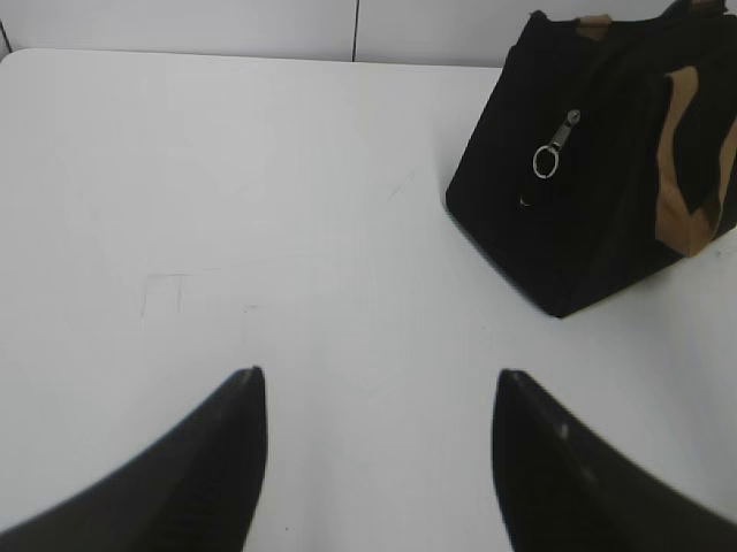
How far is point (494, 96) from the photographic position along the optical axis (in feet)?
1.333

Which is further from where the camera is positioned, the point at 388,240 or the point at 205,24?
the point at 205,24

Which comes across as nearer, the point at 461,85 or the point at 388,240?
the point at 388,240

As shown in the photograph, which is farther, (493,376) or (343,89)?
(343,89)

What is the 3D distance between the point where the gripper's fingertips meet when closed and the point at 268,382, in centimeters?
27.2

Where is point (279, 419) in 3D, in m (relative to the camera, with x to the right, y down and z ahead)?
(-0.059, 0.102, 0.361)

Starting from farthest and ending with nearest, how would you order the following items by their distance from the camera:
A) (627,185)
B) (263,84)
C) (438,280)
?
1. (263,84)
2. (438,280)
3. (627,185)

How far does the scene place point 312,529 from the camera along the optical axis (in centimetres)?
31.7

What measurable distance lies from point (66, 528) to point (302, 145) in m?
0.517

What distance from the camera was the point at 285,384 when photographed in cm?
37.8

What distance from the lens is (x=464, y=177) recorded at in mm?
461

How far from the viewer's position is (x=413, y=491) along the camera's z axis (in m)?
0.333

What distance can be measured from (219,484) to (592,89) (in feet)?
1.055

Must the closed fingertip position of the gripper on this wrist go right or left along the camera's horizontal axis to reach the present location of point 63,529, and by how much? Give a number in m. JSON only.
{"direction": "left", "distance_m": 0.037}

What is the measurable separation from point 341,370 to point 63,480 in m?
0.175

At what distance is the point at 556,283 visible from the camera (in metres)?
0.410

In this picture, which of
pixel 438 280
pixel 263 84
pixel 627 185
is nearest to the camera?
pixel 627 185

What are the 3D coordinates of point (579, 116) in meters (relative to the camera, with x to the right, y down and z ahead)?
(0.127, -0.088, 0.347)

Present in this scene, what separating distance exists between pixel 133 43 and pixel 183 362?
0.436 metres

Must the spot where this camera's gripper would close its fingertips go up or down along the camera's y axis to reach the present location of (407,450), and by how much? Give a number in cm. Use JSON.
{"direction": "down", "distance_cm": 8.5}

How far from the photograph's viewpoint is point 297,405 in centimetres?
36.8

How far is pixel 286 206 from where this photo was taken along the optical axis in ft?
1.630

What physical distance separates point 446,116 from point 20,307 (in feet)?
1.414

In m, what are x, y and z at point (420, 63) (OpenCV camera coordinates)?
(0.059, -0.239, 0.689)

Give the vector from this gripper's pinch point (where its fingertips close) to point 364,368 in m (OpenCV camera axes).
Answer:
(-0.007, 0.042, 0.269)

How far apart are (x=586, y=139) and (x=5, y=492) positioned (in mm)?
399

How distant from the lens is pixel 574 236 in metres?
0.384
